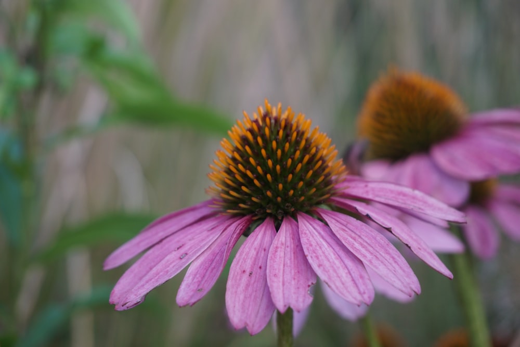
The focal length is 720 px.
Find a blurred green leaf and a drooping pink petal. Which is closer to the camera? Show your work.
Blurred green leaf: at (146, 94), depth ≈ 28.4 cm
Drooping pink petal: at (402, 198), depth ≈ 19.1 cm
Compare the depths: 19.1 < 28.4
Closer: drooping pink petal
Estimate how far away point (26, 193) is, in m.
0.28
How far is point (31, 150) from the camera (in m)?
0.27
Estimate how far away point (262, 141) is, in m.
0.21
